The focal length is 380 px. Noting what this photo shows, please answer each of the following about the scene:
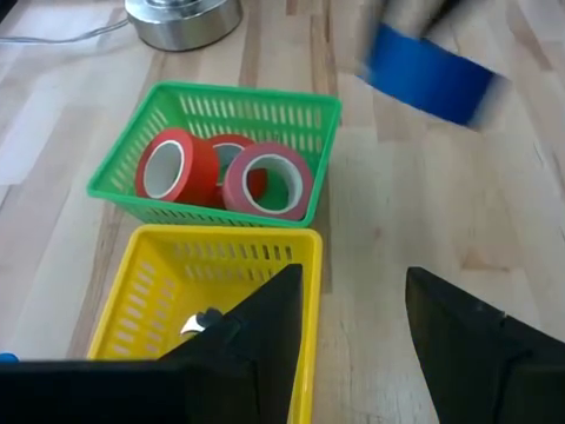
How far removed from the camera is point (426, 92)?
154 mm

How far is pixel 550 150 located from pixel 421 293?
0.289 meters

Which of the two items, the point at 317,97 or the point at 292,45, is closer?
the point at 317,97

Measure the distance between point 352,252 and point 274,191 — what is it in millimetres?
73

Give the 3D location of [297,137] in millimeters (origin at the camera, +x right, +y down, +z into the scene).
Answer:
(12, -59, 302)

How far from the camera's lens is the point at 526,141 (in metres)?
0.302

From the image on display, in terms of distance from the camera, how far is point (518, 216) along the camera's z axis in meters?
0.268

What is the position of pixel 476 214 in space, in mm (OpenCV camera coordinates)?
(146, 2, 273)

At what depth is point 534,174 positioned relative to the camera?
0.284m

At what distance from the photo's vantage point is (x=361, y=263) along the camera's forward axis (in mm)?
266

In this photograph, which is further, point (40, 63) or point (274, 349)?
point (40, 63)

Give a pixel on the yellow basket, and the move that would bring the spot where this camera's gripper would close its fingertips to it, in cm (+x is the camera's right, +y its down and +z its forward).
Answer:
(141, 293), offset (-10.4, 2.9, 12.8)

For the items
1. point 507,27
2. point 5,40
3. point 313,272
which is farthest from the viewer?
point 5,40

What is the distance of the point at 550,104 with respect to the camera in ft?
1.051

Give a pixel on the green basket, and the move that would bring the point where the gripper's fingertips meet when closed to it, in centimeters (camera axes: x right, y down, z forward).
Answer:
[294,106], offset (-1.1, -9.8, 17.7)

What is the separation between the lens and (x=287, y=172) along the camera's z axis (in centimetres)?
27.2

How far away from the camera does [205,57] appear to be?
16.42 inches

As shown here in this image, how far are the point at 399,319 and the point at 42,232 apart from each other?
28.2 centimetres

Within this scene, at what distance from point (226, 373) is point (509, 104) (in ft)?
1.213
